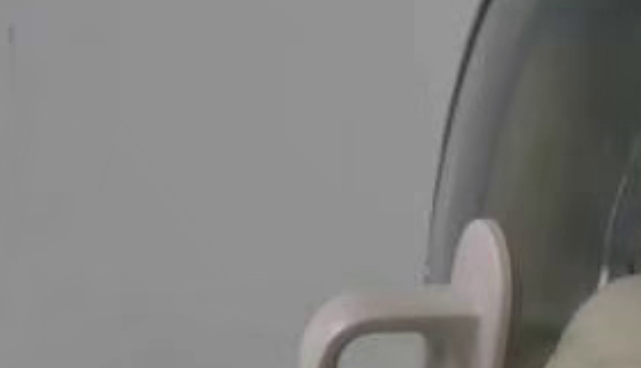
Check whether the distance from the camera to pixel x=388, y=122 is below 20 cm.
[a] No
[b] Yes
[a]
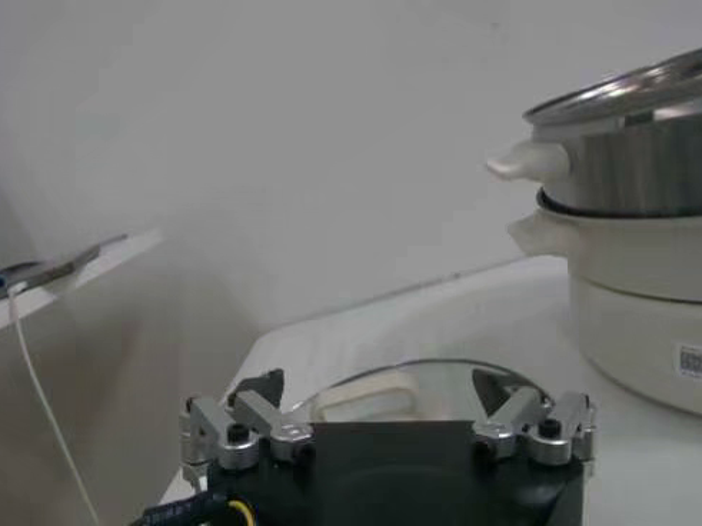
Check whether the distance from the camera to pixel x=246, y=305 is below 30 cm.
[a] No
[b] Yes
[a]
